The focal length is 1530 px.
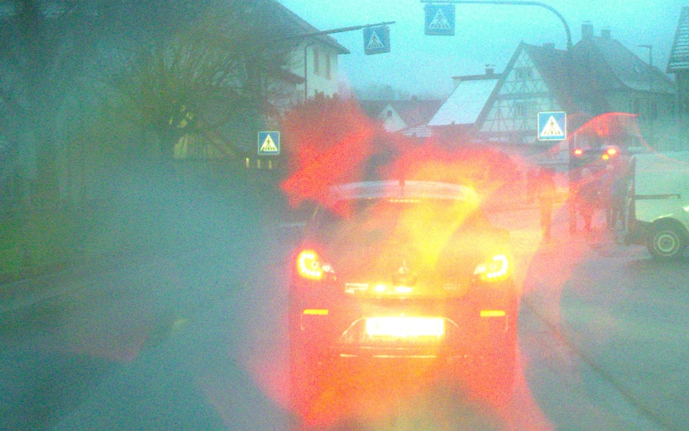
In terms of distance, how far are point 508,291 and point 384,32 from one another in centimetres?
3869

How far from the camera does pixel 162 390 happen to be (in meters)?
10.8

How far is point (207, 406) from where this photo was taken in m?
10.1

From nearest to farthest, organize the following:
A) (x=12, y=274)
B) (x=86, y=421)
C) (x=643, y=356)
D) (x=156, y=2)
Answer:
1. (x=86, y=421)
2. (x=643, y=356)
3. (x=12, y=274)
4. (x=156, y=2)

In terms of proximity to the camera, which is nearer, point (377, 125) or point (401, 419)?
point (401, 419)

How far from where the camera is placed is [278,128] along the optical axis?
50.5m

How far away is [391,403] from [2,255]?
10618mm

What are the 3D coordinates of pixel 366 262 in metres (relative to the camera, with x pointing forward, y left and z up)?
(10.11, -0.14, -0.31)

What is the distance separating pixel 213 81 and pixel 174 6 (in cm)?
1428

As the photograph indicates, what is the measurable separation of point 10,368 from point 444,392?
12.4 feet

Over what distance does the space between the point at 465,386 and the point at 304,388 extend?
1050mm

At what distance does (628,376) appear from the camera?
38.4ft

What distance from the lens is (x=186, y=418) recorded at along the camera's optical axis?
31.5ft

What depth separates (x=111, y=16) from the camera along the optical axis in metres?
26.2

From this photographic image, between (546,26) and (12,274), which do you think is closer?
(12,274)

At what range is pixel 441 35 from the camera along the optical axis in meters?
41.1

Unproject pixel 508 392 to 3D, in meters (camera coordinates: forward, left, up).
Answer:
(10.08, -1.08, -1.15)

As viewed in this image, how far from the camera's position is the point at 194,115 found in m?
43.0

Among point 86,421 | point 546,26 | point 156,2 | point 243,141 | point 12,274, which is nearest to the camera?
point 86,421

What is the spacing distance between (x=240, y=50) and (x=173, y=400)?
4080 cm

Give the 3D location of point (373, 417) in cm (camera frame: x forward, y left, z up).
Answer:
(999, -19, -130)

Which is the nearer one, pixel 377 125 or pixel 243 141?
pixel 243 141

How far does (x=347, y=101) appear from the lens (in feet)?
197
